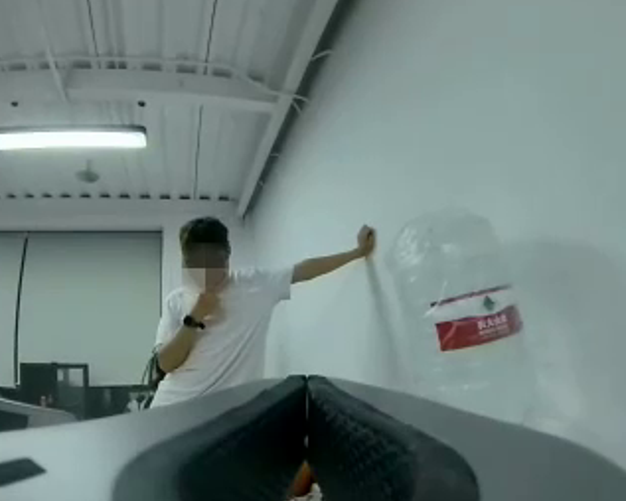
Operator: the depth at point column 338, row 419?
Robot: 0.095 m.
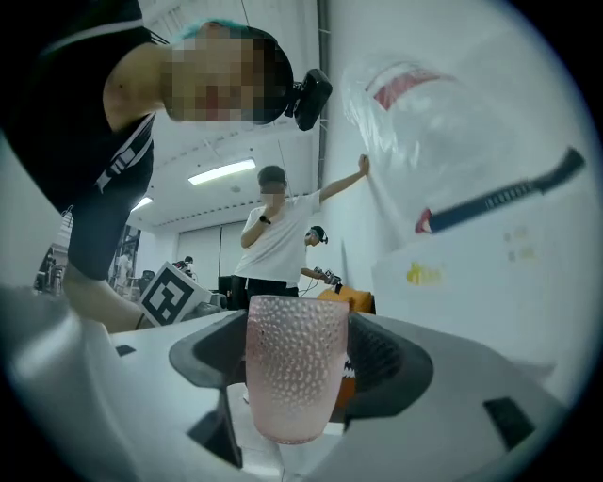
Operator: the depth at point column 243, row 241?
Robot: 0.873 m.
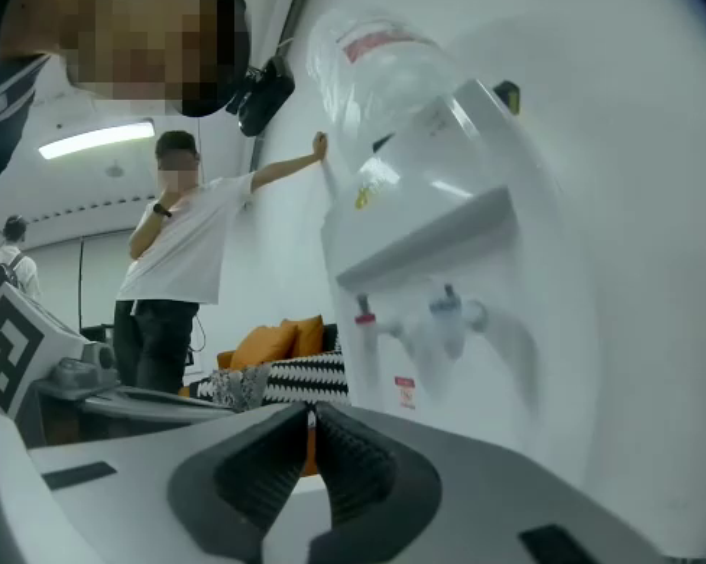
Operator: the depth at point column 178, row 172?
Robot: 0.678 m.
